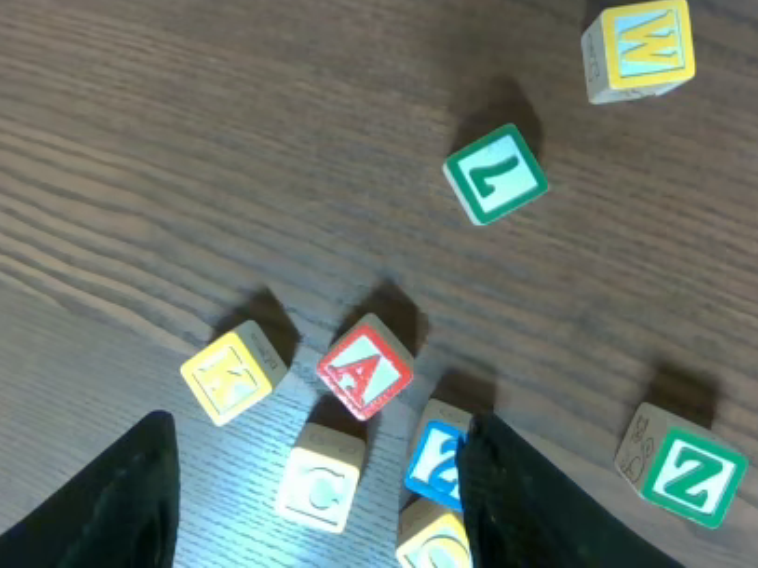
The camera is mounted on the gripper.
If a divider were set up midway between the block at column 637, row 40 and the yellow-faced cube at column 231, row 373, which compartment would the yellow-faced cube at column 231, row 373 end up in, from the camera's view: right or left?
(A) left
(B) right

(A) left

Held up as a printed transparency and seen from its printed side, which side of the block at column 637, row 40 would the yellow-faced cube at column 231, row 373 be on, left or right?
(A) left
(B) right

(A) left

